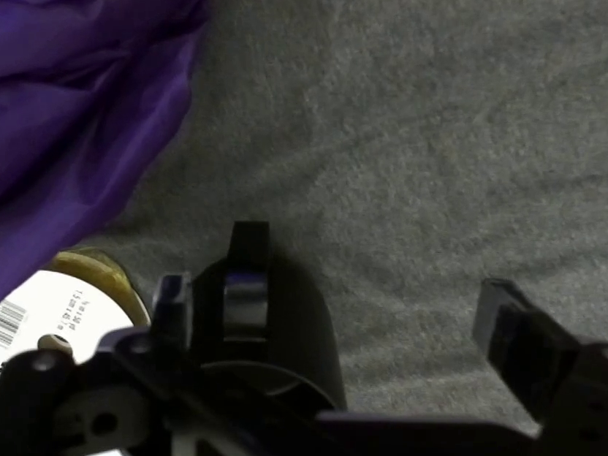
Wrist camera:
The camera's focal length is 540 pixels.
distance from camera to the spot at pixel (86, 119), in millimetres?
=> 190 millimetres.
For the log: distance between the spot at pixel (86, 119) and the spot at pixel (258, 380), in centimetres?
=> 11.3 centimetres.
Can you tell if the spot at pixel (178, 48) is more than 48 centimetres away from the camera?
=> No.
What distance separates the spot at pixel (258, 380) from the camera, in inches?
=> 7.3 inches.
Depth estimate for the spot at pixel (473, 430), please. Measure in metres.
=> 0.098 metres.
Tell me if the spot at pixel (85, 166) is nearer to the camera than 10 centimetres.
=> No.
